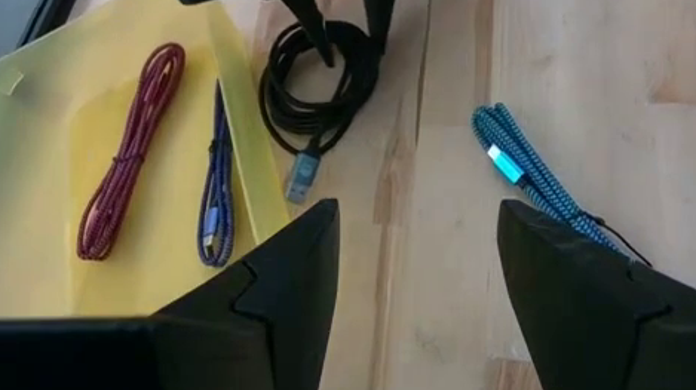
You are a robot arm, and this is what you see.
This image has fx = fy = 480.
Q1. The yellow bin located at [57, 89] closer than 20 centimetres to the fingertips? True or false?
A1. false

